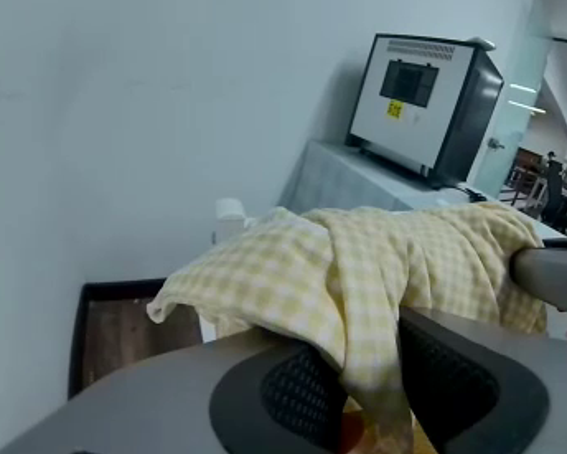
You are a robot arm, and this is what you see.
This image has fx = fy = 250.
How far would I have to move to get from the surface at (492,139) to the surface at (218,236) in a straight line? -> Around 2072 mm
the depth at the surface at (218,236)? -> Around 240 mm
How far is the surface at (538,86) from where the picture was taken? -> Around 1315 mm
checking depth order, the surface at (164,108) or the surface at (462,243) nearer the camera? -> The surface at (462,243)
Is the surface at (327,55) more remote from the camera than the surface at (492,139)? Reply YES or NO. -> NO
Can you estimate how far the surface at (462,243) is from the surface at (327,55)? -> Around 1003 mm
